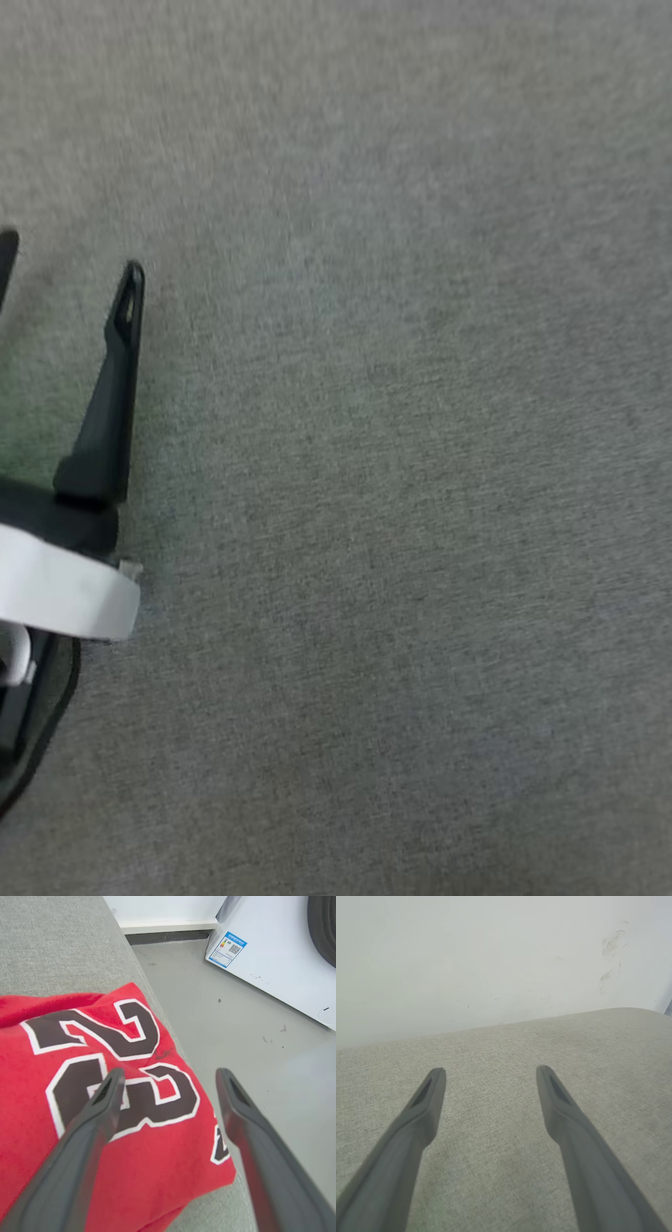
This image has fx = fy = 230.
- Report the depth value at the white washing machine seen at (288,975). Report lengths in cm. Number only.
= 73.6
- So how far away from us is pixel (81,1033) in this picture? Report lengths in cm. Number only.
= 11.8
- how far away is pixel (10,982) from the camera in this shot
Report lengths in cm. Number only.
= 14.8
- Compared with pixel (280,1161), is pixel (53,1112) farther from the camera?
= yep
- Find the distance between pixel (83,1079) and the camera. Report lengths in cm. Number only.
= 10.7
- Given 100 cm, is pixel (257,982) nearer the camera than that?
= yep
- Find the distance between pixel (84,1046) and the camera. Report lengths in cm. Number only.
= 11.3
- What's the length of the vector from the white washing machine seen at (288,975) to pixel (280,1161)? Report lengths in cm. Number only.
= 82.7
